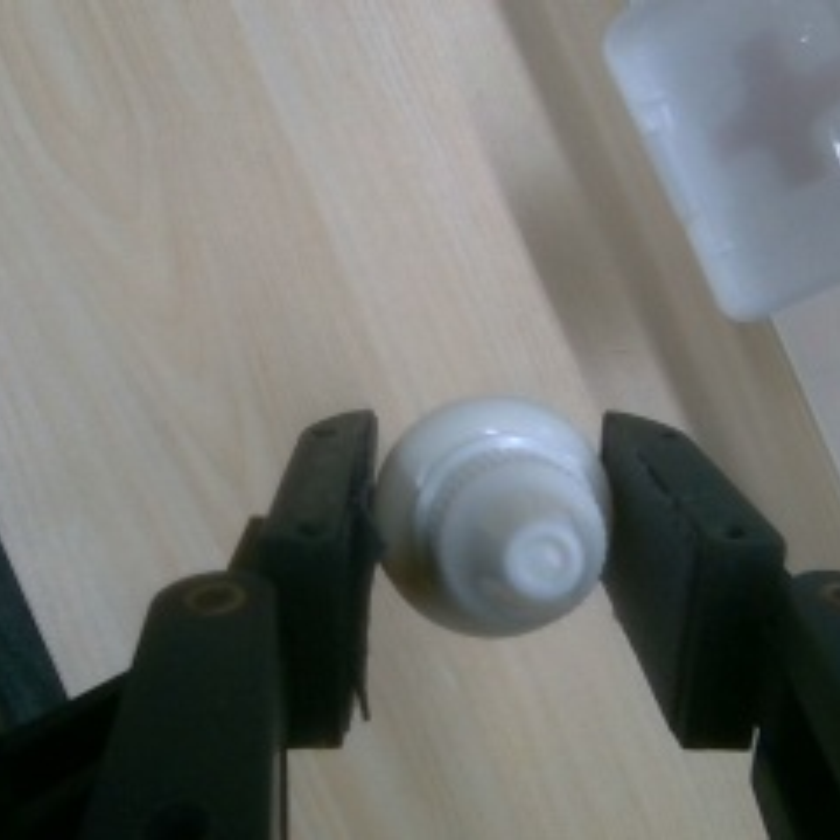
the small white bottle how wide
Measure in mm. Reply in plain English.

The width of the small white bottle is 27mm.

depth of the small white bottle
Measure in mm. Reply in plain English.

In this image, the depth of the small white bottle is roughly 81mm.

